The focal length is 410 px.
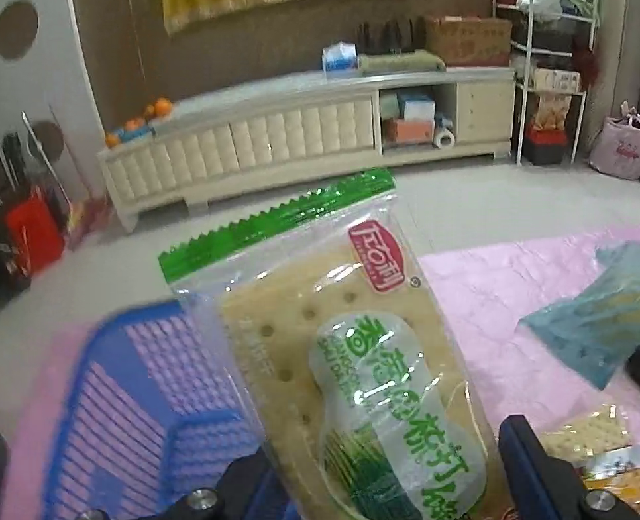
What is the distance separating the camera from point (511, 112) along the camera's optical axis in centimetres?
143.3

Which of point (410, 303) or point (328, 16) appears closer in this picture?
point (410, 303)

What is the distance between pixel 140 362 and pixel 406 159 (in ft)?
4.576

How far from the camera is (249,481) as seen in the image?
80mm

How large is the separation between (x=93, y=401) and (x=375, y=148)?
4.610 feet

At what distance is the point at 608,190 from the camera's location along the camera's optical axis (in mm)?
1313

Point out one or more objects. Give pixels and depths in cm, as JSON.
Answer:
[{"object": "cracker pack", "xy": [356, 393], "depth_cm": 8.9}, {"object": "blue basket", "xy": [161, 432], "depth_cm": 32.5}]

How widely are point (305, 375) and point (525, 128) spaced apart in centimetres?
169.0

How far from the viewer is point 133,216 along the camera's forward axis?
1.573 m

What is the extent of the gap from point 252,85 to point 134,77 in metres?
0.548

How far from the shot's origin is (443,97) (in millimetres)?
1450

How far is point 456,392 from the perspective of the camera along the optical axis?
93mm

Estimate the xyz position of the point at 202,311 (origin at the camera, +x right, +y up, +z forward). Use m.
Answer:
(-0.029, -0.012, 0.096)

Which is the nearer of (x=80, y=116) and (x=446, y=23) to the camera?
(x=446, y=23)

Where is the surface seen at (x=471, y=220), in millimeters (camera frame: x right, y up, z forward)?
(481, 133, 1246)

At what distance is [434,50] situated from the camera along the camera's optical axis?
1.401 metres

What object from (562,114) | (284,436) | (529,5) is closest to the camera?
(284,436)

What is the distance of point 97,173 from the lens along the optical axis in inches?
67.27
